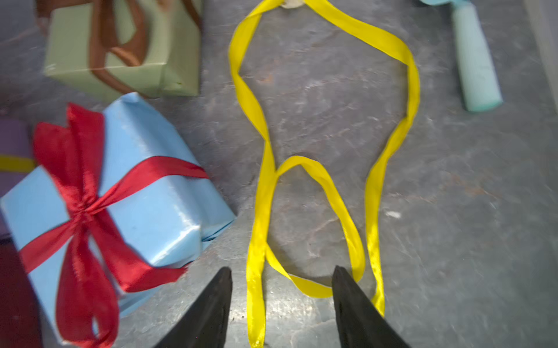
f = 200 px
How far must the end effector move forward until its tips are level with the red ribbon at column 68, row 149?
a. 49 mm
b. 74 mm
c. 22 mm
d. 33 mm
b. 74 mm
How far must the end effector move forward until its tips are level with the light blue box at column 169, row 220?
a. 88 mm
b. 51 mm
b. 51 mm
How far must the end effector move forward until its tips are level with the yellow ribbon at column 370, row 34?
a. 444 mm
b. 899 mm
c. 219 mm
c. 219 mm
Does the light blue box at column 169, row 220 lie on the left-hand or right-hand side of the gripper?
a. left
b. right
a. left
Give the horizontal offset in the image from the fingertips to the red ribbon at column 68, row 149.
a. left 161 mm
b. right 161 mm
a. left 161 mm
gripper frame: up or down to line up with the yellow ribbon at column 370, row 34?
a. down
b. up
b. up
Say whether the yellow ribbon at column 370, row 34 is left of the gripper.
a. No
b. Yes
a. No
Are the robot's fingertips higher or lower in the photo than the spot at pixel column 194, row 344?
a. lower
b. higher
b. higher
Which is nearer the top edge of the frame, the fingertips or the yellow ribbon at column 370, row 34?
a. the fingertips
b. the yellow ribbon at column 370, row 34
b. the yellow ribbon at column 370, row 34
